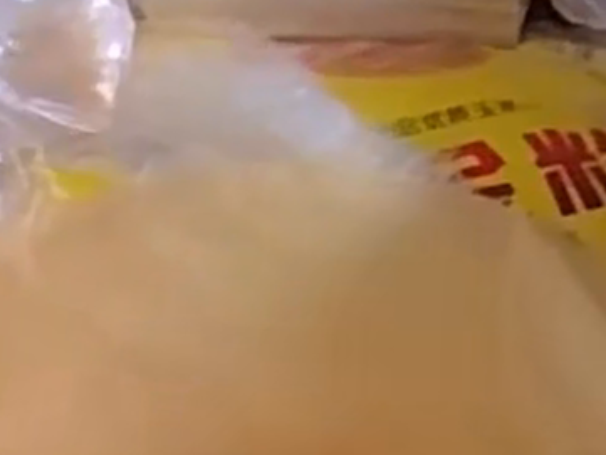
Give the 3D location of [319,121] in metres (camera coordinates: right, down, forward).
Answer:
(0.009, -0.062, 0.773)

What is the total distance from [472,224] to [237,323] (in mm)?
142

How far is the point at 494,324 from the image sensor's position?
680mm

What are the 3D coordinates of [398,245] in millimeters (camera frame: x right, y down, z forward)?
(51, 10, 721)

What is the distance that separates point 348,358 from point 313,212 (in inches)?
3.78

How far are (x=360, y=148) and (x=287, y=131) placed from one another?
0.043 meters

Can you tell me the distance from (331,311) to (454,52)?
10.65 inches

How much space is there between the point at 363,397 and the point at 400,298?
6.3 cm

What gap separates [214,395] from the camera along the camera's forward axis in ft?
2.177

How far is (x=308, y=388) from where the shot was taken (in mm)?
668

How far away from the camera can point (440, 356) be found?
26.52 inches

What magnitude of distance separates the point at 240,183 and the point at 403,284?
4.41 inches

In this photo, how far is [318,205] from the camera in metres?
0.739

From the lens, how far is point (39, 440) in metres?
0.635

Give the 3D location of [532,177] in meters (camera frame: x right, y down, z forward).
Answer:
(0.131, -0.029, 0.767)

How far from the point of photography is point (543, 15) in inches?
35.00

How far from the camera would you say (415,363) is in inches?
26.49

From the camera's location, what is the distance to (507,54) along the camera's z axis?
2.884 feet
